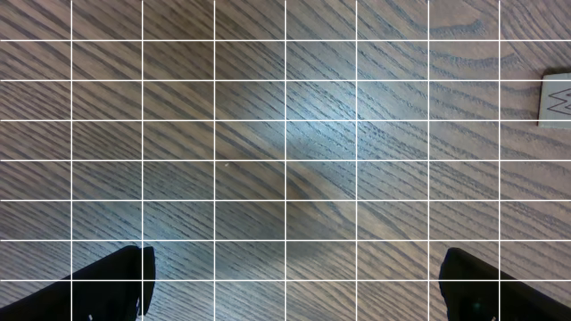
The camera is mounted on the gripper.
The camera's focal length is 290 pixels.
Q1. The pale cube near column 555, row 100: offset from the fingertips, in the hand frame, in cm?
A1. Right: 15.4 cm, up: 3.1 cm and forward: 9.2 cm

